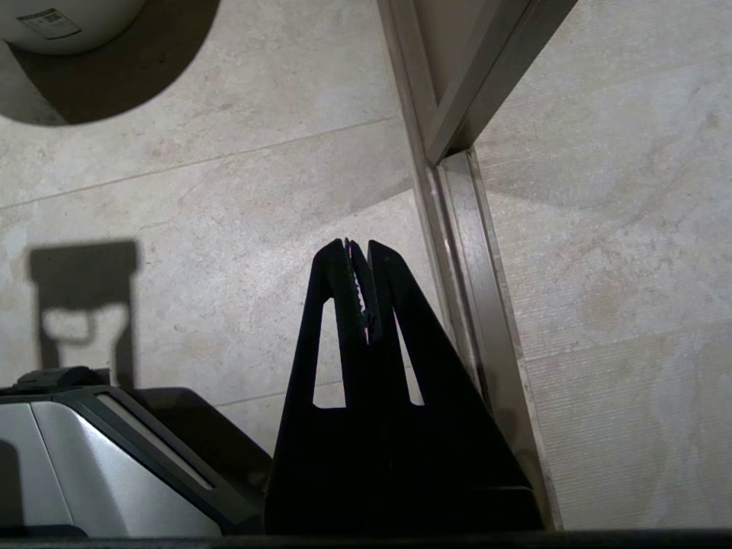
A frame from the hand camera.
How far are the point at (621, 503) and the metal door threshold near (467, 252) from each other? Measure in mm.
~342 millimeters

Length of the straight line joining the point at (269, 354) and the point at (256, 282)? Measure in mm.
~89 millimeters

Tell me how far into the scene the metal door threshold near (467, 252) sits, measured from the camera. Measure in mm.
~551 millimeters

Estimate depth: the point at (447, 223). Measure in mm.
~553 millimeters

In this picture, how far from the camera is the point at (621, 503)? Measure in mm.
~589 millimeters

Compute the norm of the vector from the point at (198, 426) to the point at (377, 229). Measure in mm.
~326 millimeters

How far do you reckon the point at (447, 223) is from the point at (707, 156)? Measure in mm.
~326 millimeters

